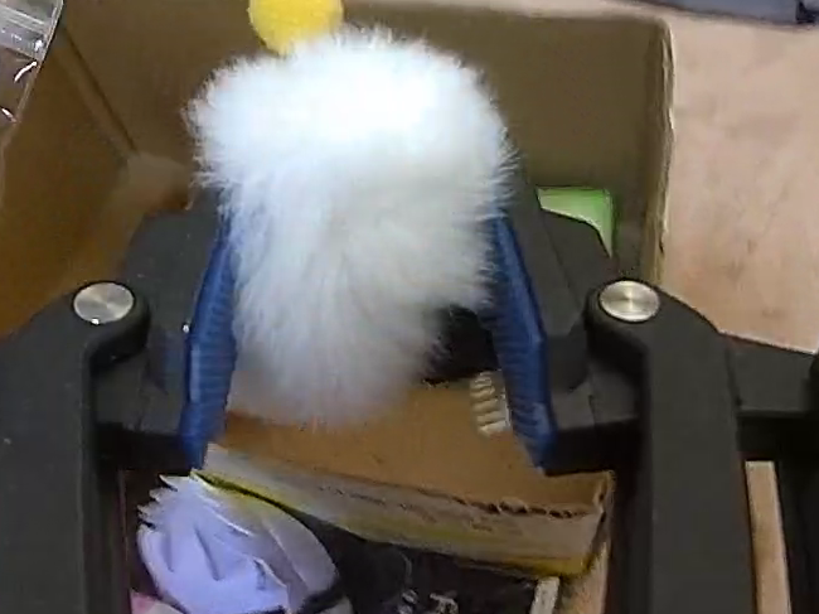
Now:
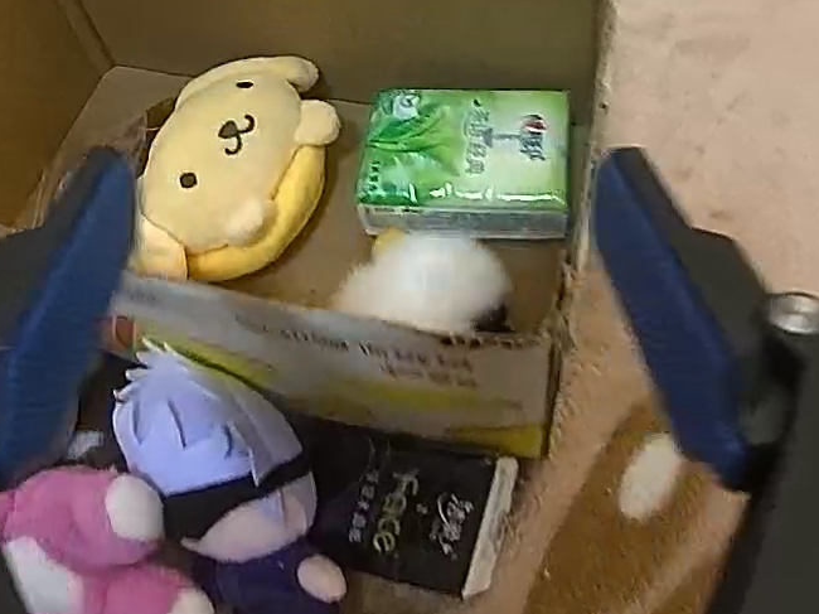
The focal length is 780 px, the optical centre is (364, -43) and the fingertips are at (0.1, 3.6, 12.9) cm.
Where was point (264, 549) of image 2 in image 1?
out of view
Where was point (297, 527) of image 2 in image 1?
out of view
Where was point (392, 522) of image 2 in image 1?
out of view
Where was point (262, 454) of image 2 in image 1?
[296, 586]
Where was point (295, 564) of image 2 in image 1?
out of view
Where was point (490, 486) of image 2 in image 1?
[531, 607]
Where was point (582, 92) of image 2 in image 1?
[632, 194]
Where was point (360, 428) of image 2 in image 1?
[396, 546]
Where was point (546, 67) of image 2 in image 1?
[594, 168]
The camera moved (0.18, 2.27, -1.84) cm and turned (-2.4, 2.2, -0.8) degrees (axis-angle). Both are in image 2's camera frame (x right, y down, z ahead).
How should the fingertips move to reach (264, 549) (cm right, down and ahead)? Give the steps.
In image 1: out of view, so can't triangulate
Estimated depth: about 16.9 cm
Right of the camera: about -2.8 cm
Down from the camera: about 16.5 cm
Offset = (right, down, depth) - fingertips = (-2.8, 16.5, 16.9) - (0.1, 3.6, 12.9) = (-2.9, 12.9, 4.0) cm
Would closing now pinch that exact spot? no
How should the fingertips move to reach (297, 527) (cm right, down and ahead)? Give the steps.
In image 1: out of view, so can't triangulate
Estimated depth: about 17.2 cm
Right of the camera: about -1.8 cm
Down from the camera: about 15.7 cm
Offset = (right, down, depth) - fingertips = (-1.8, 15.7, 17.2) - (0.1, 3.6, 12.9) = (-1.9, 12.1, 4.3) cm
Would closing now pinch that exact spot? no
